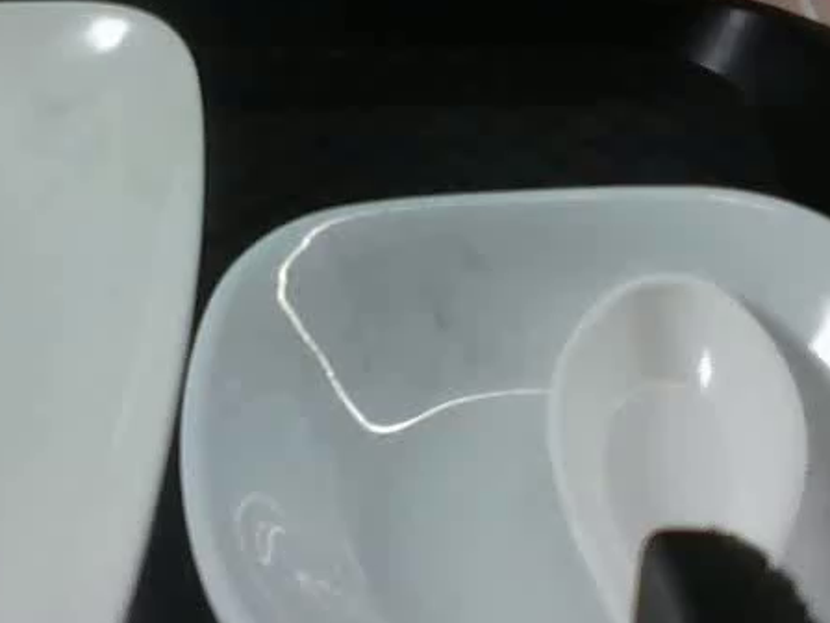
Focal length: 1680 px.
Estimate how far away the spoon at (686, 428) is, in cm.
28.5
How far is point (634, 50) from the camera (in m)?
0.407
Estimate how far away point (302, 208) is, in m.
0.366
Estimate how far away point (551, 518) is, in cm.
29.6
